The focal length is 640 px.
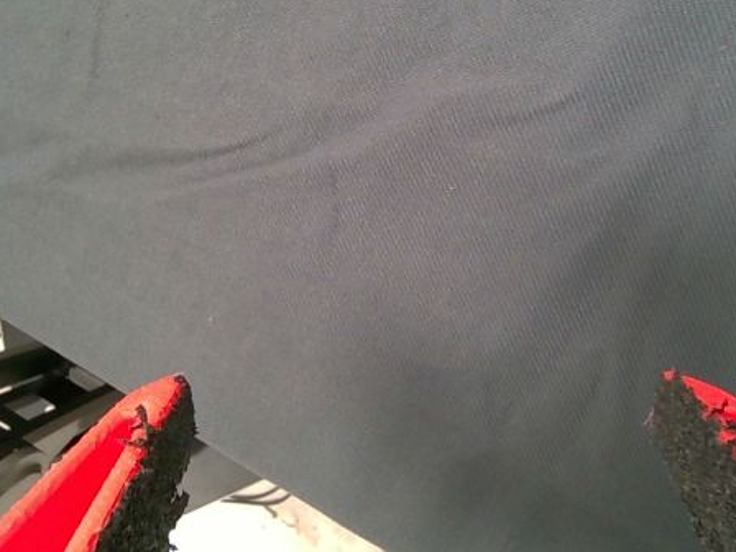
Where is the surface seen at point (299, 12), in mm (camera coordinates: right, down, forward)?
(-17, -65, 154)

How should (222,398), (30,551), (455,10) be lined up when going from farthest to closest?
(222,398)
(455,10)
(30,551)

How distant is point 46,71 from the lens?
17.3 centimetres

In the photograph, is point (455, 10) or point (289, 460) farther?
point (289, 460)

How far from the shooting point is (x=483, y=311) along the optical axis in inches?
6.53

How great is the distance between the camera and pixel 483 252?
161mm

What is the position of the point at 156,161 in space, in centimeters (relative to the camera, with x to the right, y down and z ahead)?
(-5.8, -3.2, 17.4)

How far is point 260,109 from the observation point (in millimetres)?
163

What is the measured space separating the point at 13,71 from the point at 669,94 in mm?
173

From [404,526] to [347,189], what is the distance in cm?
10.2

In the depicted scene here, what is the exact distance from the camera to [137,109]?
0.560 feet

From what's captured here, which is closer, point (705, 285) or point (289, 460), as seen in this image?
point (705, 285)

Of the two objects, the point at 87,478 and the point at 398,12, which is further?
the point at 398,12

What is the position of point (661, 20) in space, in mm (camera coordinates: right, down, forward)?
(65, -57, 137)

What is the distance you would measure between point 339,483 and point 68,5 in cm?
15.5

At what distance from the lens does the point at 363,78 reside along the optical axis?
15.5 centimetres

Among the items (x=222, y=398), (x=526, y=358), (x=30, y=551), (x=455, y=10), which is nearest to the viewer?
(x=30, y=551)

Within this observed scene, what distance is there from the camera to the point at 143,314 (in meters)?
0.190

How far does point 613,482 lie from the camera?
17.2cm

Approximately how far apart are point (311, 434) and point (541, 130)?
0.107 m

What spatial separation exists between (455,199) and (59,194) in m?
0.115

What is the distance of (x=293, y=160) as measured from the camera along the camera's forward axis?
6.51 inches
